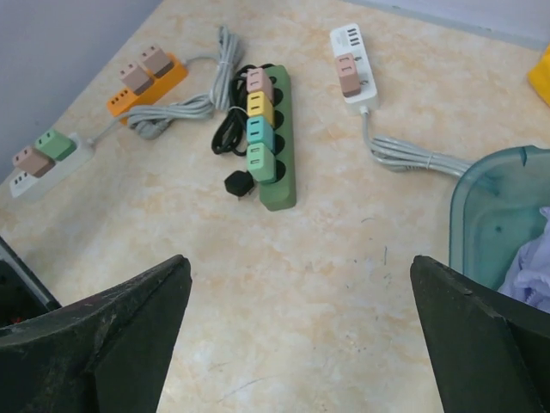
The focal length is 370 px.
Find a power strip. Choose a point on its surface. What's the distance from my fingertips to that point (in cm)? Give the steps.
Where the fingertips would meet: pixel (303, 260), depth ≈ 14.9 cm
Power strip: pixel (27, 187), depth ≈ 66.7 cm
Forward = object depth - fingertip depth = 66.7 - 14.9 = 51.8 cm
Right of the fingertips ≈ -51.4 cm
Down from the fingertips ≈ -6.0 cm
Total distance = √(forward² + right² + down²) = √(51.8² + (-51.4)² + (-6.0)²) = 73.2 cm
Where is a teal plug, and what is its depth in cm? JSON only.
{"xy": [53, 144], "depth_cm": 64.2}
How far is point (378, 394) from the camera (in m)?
0.417
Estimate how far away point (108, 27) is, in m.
0.802
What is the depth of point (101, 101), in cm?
75.0
